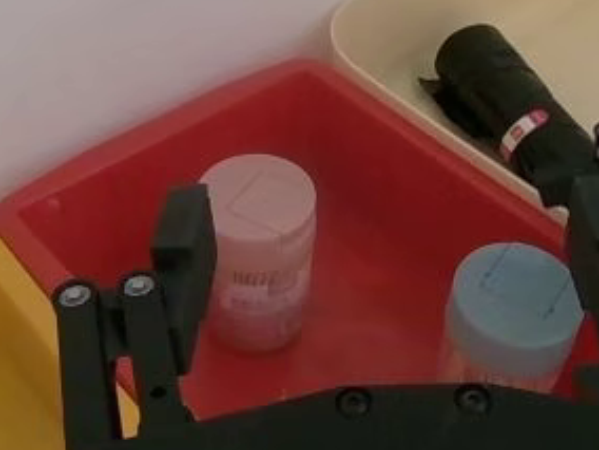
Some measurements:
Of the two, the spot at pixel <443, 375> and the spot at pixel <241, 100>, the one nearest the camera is the spot at pixel <443, 375>.
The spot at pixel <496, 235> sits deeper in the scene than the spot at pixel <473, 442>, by 27.0 centimeters.
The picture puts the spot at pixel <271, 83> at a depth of 42.5 centimeters.
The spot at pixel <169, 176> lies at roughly 40.4 centimeters from the camera.
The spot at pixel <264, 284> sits 35.3 centimeters from the camera.
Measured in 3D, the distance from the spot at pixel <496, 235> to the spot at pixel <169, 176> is 15.7 centimeters.
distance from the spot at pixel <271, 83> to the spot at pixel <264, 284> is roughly 12.1 centimeters
